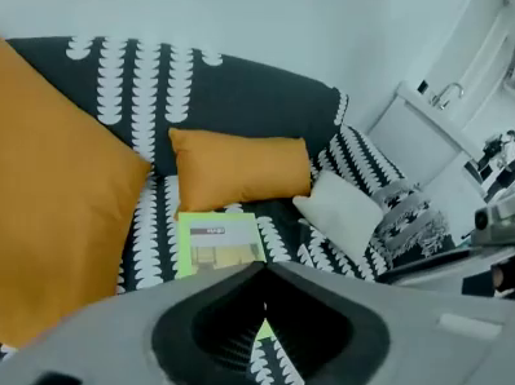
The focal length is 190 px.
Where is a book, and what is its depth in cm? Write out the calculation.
Pixel: (219, 242)
Edge pixels: (177, 245), (262, 245)
Size in the image = 262 − 177 = 85 px
Actual size ≈ 16.4 cm
Depth = focal length × actual size ÷ size in the image = 190 × 16.4 ÷ 85 = 36.7 cm
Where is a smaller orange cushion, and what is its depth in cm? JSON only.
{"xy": [238, 167], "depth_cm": 40.6}
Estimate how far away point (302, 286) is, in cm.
7.7
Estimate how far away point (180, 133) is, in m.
0.378
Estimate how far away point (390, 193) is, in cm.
51.7
